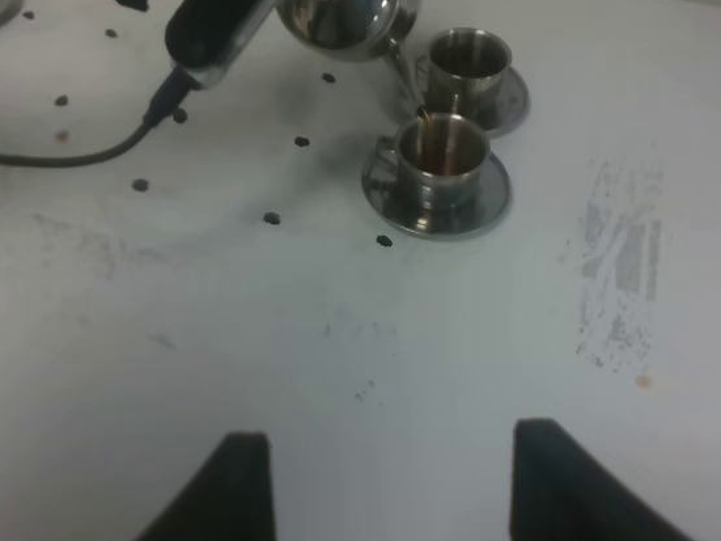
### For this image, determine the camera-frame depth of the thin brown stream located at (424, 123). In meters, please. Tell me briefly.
It's 0.500 m away.

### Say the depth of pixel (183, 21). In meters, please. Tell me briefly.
Estimated at 0.359 m.

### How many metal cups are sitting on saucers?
There are two metal cups sitting on saucers.

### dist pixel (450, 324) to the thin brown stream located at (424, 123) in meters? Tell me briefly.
0.132 m

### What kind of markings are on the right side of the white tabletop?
Grey scuffs and worn patches

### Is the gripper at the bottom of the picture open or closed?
The gripper is open, with a wide gap between its two dark fingers.

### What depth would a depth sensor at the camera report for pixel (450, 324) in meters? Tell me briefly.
Around 0.453 m.

